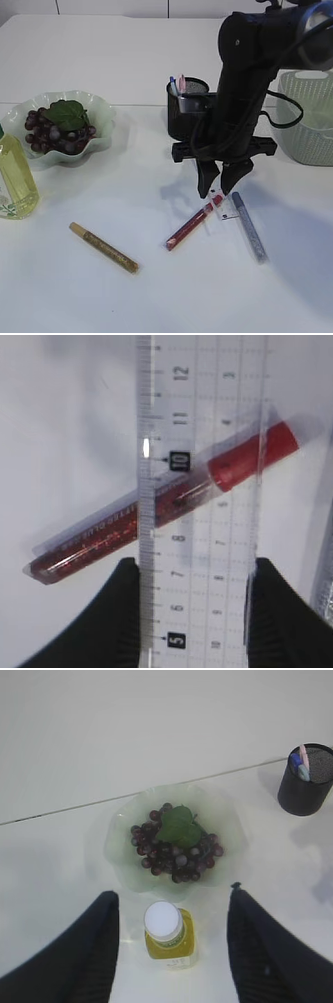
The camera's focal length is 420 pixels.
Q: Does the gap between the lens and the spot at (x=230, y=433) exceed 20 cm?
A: no
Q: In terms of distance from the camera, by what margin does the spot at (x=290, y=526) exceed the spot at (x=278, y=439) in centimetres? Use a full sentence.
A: Seen from the camera, the spot at (x=290, y=526) lies further off than the spot at (x=278, y=439) by about 2.4 cm.
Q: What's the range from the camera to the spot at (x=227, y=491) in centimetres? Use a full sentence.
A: As far as I can tell, the spot at (x=227, y=491) is 11.2 cm from the camera.
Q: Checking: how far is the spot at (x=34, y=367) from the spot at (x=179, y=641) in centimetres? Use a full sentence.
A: The distance from the spot at (x=34, y=367) to the spot at (x=179, y=641) is 11.4 cm.
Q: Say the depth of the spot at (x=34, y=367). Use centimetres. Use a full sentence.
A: The depth of the spot at (x=34, y=367) is 16.4 cm.
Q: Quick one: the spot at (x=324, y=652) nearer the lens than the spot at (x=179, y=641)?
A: yes
